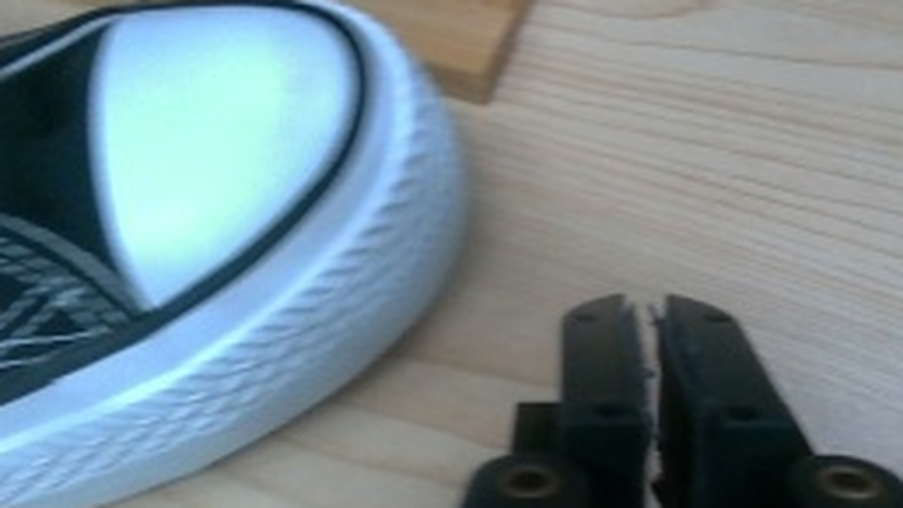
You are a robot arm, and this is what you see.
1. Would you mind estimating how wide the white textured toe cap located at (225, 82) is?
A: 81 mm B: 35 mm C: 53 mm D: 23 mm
B: 35 mm
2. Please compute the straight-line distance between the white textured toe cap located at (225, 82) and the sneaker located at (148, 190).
20 mm
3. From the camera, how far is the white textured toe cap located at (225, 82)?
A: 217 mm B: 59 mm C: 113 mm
C: 113 mm
